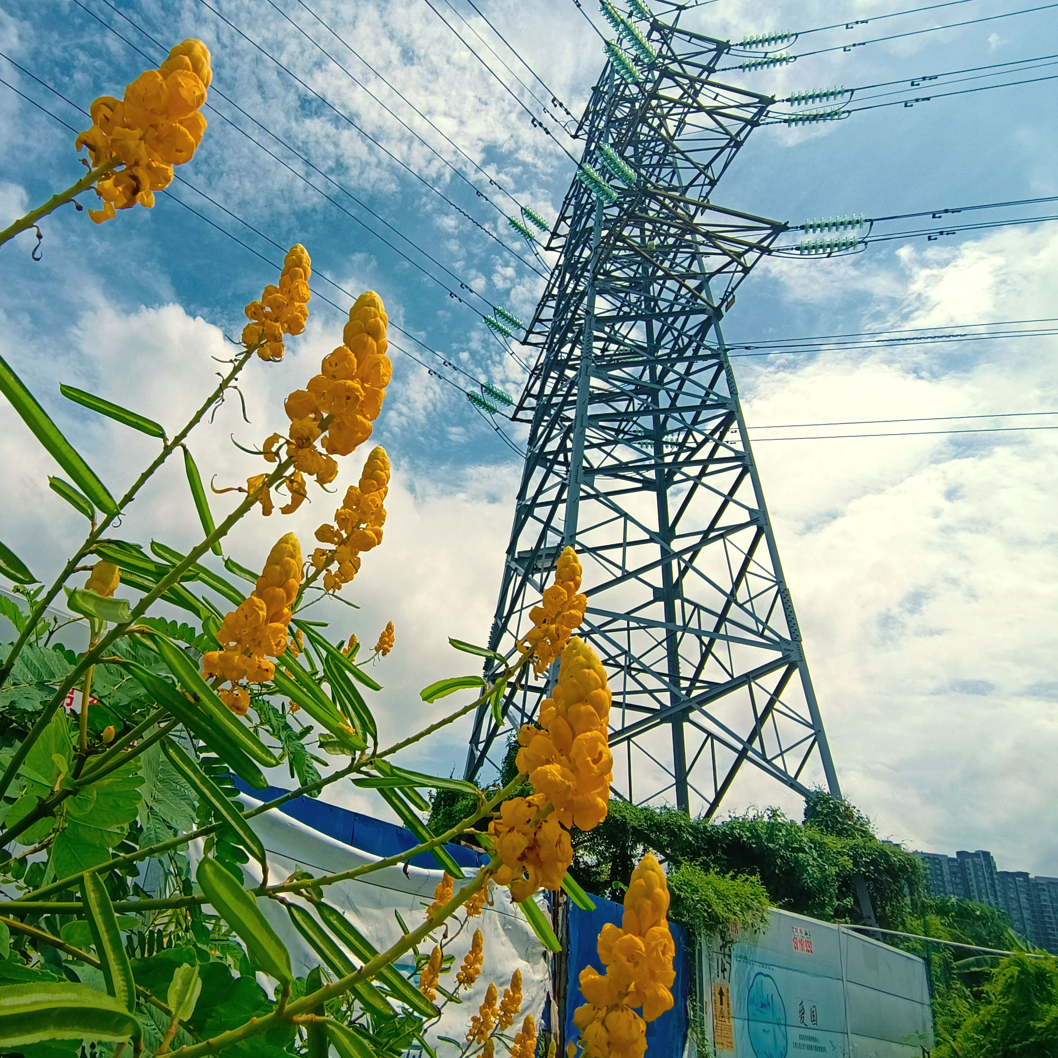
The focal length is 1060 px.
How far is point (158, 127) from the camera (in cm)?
59.3
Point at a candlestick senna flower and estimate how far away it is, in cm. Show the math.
Position in the image: (146, 129)
Endpoints: (90, 219), (202, 44)
Apparent size = √((202 − 90)² + (219 − 44)²) = 208 px
Physical size ≈ 11.7 cm
Depth = focal length × physical size ÷ apparent size = 1060 × 11.7 ÷ 208 = 59.6 cm
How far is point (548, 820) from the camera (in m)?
0.557
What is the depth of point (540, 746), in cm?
57.2
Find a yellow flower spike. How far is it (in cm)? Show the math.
Position in the image: (558, 776)
Endpoints: (521, 899), (590, 650)
Apparent size = √((590 − 521)² + (899 − 650)²) = 258 px
Physical size ≈ 13.7 cm
Depth = focal length × physical size ÷ apparent size = 1060 × 13.7 ÷ 258 = 56.3 cm
